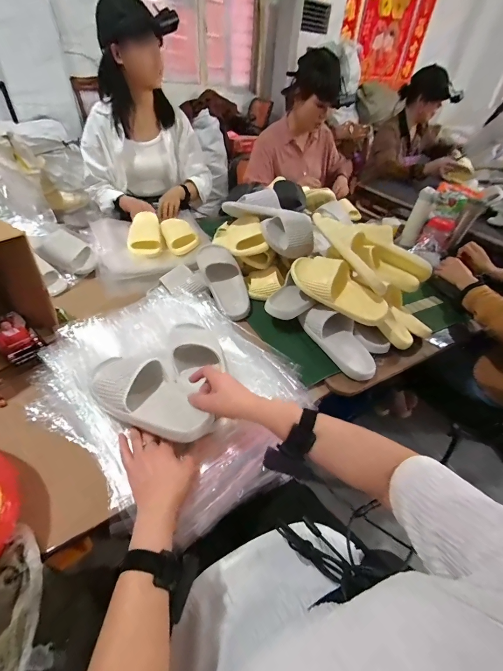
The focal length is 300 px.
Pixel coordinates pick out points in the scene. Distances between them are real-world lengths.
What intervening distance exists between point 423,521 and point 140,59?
1.46 m

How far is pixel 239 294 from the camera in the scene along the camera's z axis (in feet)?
2.67

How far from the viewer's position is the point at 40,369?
597mm

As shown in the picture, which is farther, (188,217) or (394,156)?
(394,156)

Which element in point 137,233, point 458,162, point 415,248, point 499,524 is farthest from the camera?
point 458,162

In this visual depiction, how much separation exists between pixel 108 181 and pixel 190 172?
35.3 centimetres

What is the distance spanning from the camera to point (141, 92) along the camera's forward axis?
110.4 cm

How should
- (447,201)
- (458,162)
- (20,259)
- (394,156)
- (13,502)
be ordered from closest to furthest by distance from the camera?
(13,502), (20,259), (447,201), (458,162), (394,156)

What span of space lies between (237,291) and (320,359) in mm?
286

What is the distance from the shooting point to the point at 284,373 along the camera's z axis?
0.63m

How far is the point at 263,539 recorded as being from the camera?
0.53 metres

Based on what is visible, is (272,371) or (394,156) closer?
(272,371)

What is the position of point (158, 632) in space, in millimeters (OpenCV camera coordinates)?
(-100, 318, 321)

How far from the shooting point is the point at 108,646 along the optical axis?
29.4 centimetres

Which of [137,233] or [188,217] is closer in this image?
[137,233]

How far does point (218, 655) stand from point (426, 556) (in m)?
0.33

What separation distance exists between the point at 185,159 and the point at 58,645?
1493mm

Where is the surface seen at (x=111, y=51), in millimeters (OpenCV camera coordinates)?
(-476, -965, 1014)

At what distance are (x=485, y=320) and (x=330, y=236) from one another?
0.59m

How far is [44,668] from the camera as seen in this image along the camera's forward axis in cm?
33.3

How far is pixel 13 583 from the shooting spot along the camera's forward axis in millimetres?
363

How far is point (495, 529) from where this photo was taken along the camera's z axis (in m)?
0.26

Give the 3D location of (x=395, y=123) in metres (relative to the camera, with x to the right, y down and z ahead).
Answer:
(0.949, -1.391, 1.965)
